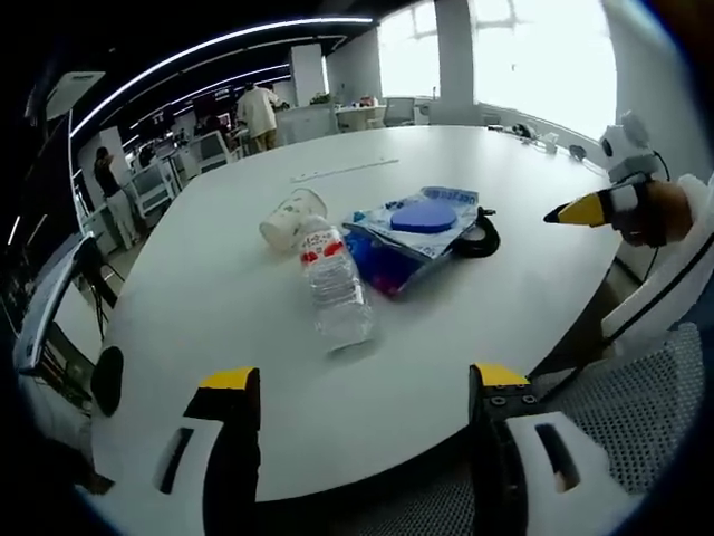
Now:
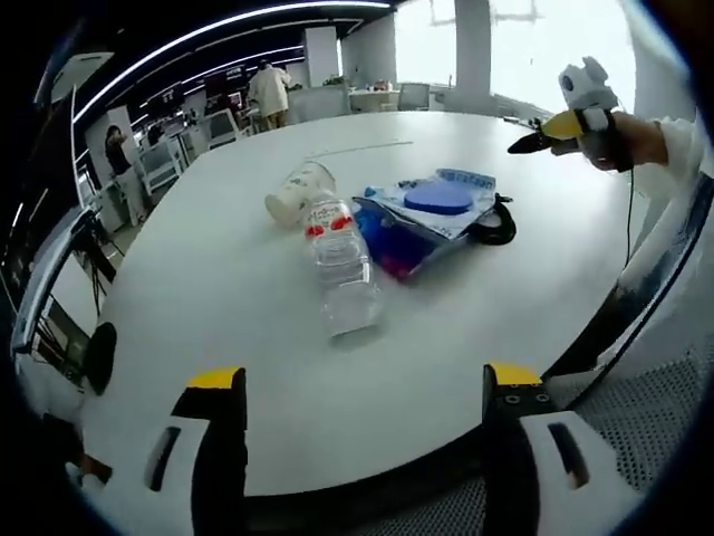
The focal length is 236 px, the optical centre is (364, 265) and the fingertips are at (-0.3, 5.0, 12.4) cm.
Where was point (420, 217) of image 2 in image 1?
[405, 238]
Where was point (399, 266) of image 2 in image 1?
[389, 284]
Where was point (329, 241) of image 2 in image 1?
[322, 266]
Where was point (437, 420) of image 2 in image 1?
[430, 422]
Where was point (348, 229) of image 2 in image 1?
[340, 254]
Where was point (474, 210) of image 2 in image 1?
[457, 227]
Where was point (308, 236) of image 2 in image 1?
[303, 262]
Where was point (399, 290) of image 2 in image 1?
[390, 306]
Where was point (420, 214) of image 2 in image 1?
[406, 235]
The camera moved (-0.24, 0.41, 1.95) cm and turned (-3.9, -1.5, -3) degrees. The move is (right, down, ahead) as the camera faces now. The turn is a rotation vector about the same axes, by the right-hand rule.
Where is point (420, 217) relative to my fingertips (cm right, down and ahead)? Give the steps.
Same point in image 1: (405, 238)
Lens distortion: small
Corrected for the turn = (405, 238) rotated by (3.9, 1.5, 3) degrees = (414, 224)
Shift in y = 224 - 217 = 7 px, too small to triangulate
Estimated depth ≈ 21.9 cm
Right of the camera ≈ 5.3 cm
Down from the camera ≈ -4.7 cm
Offset = (right, down, depth) - fingertips = (5.3, -4.7, 21.9) - (-0.3, 5.0, 12.4) = (5.6, -9.7, 9.5) cm
Between the fingers? no
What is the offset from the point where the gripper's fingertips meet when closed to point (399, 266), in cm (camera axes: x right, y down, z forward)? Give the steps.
Same point in image 1: (389, 284)
Lens distortion: small
Corrected for the turn = (389, 284) rotated by (3.9, 1.5, 3) degrees = (395, 269)
Shift in x = 395 - 399 = -4 px, too small to triangulate
Estimated depth ≈ 22.4 cm
Right of the camera = (x - centre x) * depth / focal length = (399 - 364) * 22.4 / 236 = 3.3 cm
Down from the camera = (y - centre y) * depth / focal length = (266 - 265) * 22.4 / 236 = 0.1 cm
Offset = (right, down, depth) - fingertips = (3.3, 0.1, 22.4) - (-0.3, 5.0, 12.4) = (3.6, -4.9, 10.0) cm
Between the fingers? no
